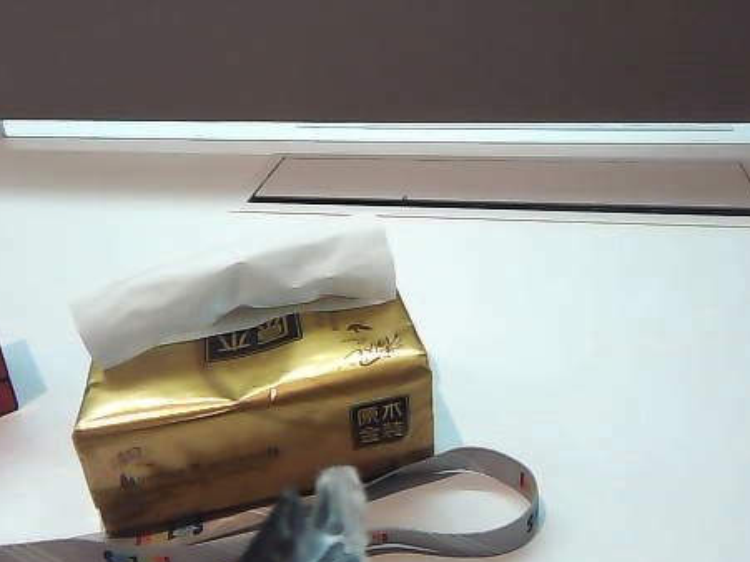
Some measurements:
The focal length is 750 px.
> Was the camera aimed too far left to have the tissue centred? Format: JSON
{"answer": "no"}
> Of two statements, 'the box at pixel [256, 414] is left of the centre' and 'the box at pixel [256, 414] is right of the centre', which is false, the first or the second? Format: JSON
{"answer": "the second"}
